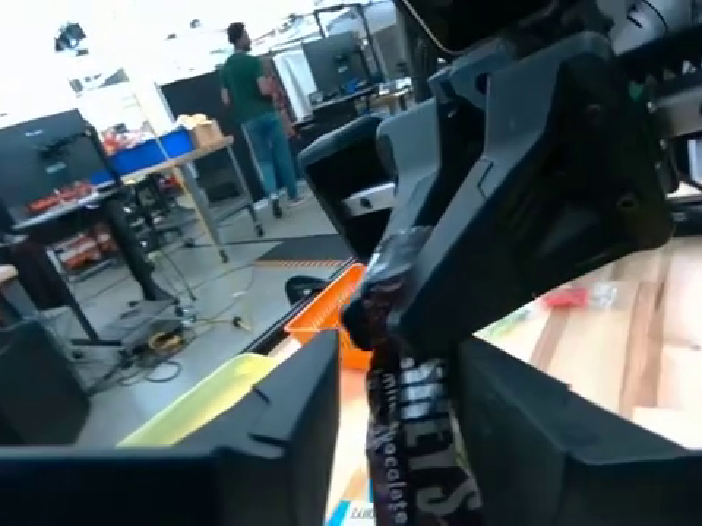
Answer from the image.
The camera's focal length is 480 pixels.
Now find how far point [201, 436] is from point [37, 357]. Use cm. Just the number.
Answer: 272.7
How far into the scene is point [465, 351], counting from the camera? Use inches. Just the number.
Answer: 3.7
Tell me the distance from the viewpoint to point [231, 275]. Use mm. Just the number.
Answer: 3912
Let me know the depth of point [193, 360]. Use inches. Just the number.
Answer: 107.8
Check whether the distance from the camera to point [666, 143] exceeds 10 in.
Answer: No
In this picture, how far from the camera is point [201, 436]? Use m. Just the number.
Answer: 0.060
